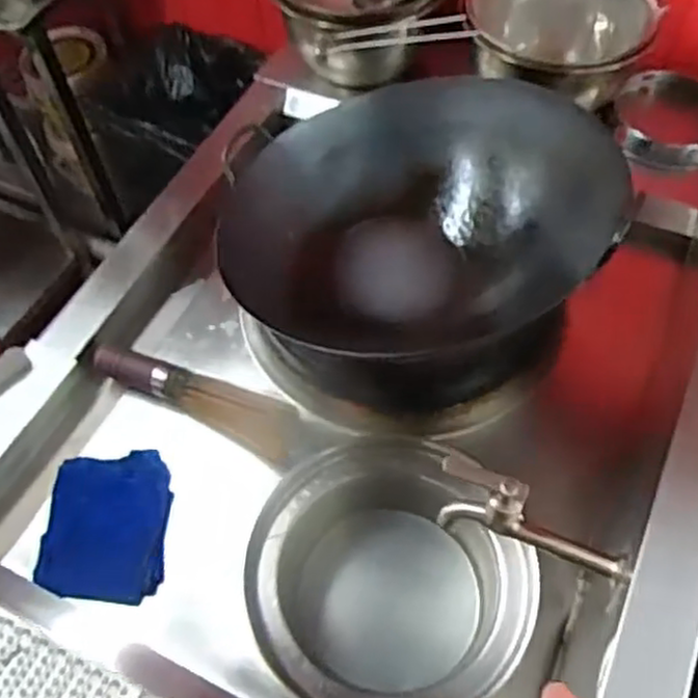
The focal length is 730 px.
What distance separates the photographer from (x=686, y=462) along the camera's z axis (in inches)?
21.83

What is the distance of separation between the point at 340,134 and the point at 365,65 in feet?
0.84

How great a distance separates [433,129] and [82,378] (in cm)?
57.6

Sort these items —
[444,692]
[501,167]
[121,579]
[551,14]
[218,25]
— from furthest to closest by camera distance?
[218,25] → [551,14] → [501,167] → [121,579] → [444,692]

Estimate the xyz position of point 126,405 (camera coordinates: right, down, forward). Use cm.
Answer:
(-29.5, 7.5, 97.4)

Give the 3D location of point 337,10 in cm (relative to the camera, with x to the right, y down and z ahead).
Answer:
(-1.8, -51.1, 110.9)

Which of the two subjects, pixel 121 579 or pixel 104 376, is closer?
pixel 121 579

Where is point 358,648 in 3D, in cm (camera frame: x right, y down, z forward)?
(1.2, 35.3, 86.6)

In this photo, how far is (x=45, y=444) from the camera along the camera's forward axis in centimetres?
95.1

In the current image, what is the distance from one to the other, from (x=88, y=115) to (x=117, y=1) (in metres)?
0.24

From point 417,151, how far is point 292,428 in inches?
16.08

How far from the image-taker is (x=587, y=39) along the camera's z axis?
112.2cm

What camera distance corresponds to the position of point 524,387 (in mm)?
908

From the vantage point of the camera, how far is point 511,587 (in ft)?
2.57

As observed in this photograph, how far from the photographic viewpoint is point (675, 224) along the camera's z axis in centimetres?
104.6

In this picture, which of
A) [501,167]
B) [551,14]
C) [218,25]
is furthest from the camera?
[218,25]

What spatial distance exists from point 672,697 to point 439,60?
100.1 cm

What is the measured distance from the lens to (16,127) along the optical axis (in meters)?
1.54

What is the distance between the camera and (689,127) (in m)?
1.17

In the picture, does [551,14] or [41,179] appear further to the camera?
[41,179]

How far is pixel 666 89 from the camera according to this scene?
1.19 meters

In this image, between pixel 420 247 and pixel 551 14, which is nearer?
pixel 420 247

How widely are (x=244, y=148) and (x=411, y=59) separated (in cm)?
37.5
